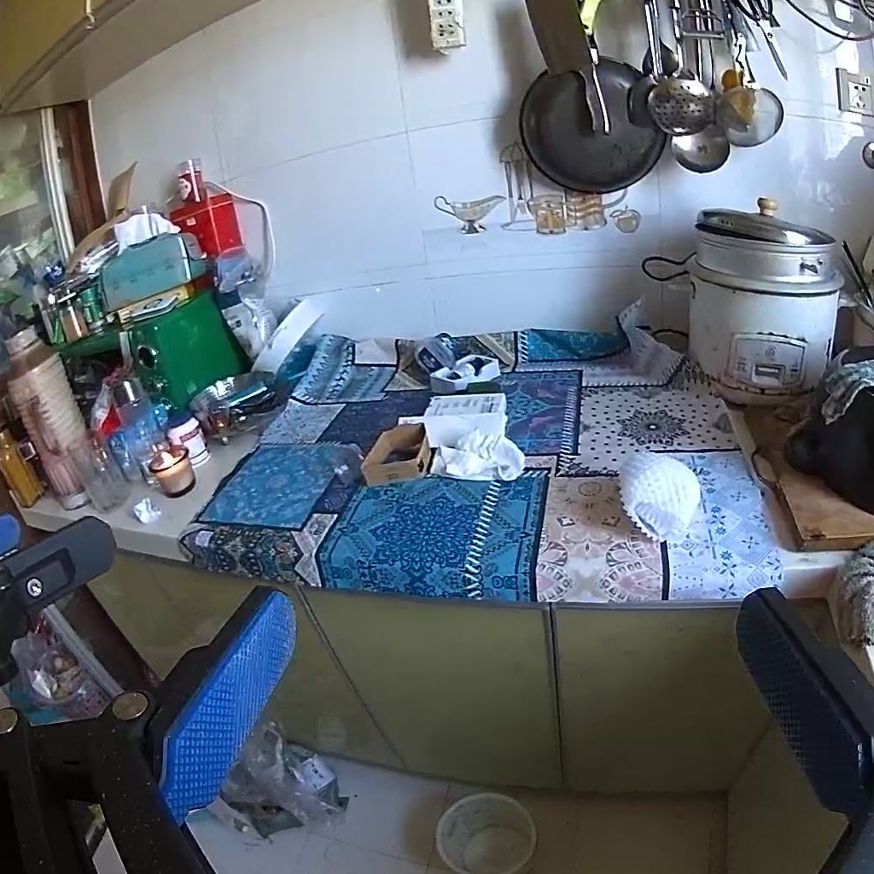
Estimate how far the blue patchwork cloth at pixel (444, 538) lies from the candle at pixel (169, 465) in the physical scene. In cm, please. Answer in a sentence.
The distance of the candle at pixel (169, 465) from the blue patchwork cloth at pixel (444, 538) is about 47.8 cm.
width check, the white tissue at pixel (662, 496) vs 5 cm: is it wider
Yep.
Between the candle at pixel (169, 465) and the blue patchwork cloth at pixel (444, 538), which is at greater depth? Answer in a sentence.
Of the candle at pixel (169, 465) and the blue patchwork cloth at pixel (444, 538), the one with the larger depth is the candle.
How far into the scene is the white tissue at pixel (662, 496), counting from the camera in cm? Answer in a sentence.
From where the picture was taken, the white tissue at pixel (662, 496) is about 51.7 cm away.
